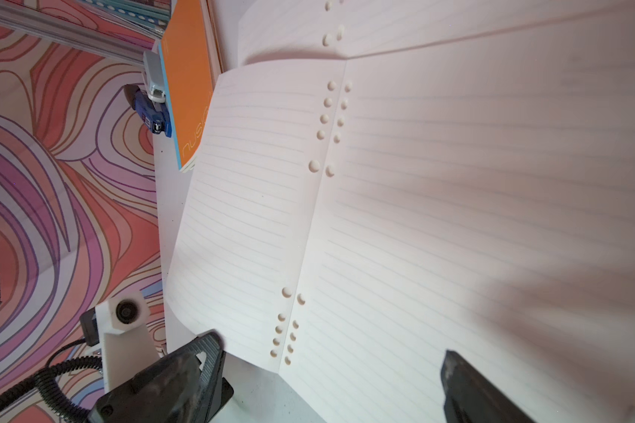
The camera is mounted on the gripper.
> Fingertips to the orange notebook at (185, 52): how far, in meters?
Approximately 0.40 m.
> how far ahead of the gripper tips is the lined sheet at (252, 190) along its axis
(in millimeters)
Approximately 127 mm.
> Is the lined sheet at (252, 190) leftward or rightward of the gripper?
Left.
